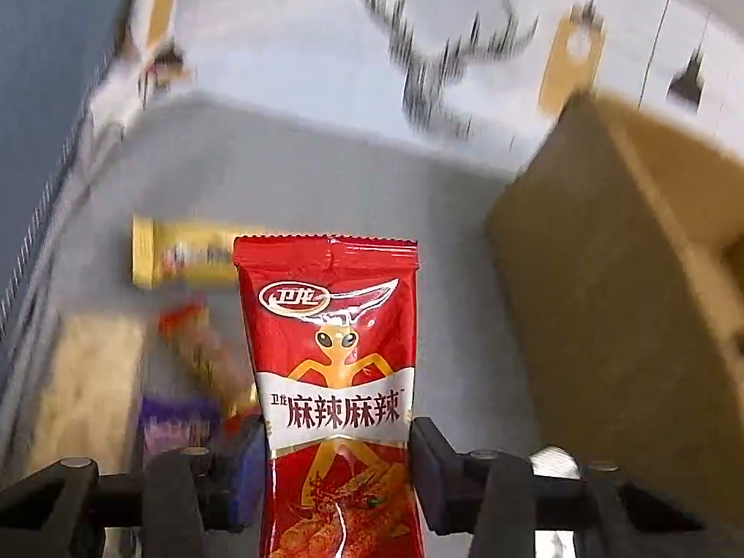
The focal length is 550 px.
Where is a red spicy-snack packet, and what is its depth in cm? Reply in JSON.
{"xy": [330, 309], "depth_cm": 14.8}
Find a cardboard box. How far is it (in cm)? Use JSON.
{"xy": [639, 247], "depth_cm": 24.0}
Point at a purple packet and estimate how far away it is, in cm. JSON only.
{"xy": [167, 425], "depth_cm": 22.0}
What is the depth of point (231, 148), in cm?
35.3
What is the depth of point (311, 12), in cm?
44.3
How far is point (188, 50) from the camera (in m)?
0.42
